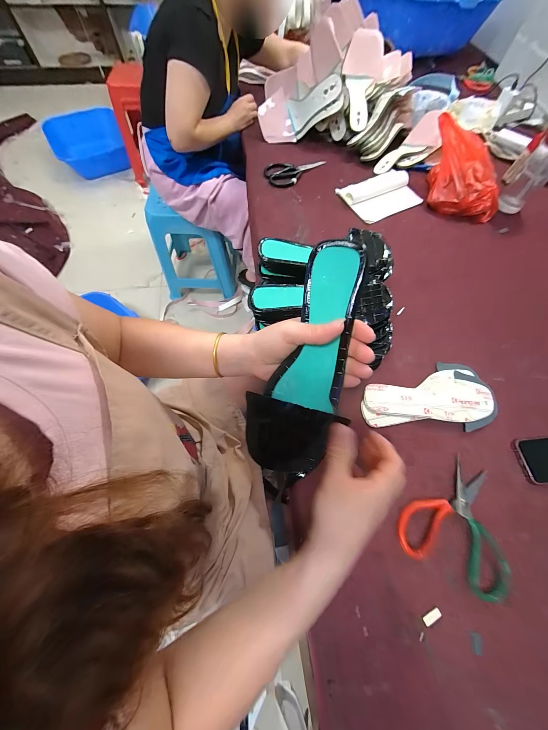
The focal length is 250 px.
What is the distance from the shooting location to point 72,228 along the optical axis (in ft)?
5.820

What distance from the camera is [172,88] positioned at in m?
0.700

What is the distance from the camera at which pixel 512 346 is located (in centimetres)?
54.1

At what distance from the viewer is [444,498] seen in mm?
394

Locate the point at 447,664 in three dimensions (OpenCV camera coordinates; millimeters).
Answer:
(234, 403, 322)

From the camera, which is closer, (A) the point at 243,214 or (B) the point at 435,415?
(B) the point at 435,415

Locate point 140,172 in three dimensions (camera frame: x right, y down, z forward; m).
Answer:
(-0.901, -1.292, 1.765)

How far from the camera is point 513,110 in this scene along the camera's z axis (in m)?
0.883

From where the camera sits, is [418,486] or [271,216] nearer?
[418,486]

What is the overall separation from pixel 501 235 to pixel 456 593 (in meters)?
0.842

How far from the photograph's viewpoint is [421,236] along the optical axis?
675mm

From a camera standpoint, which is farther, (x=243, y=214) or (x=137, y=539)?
(x=243, y=214)

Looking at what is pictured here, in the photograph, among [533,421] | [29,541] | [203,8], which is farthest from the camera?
[203,8]

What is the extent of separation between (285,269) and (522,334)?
1.785 ft

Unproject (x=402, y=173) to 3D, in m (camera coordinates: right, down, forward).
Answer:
(0.369, -0.545, 0.739)

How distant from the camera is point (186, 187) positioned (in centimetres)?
89.9

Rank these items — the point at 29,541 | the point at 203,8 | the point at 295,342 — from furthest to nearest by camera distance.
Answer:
1. the point at 203,8
2. the point at 295,342
3. the point at 29,541

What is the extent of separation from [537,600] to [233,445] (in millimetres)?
553

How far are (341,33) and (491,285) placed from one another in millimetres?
795

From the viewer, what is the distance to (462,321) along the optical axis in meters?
0.565

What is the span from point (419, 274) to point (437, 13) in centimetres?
113.5

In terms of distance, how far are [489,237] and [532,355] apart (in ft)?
1.176

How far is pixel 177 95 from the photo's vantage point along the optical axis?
706mm
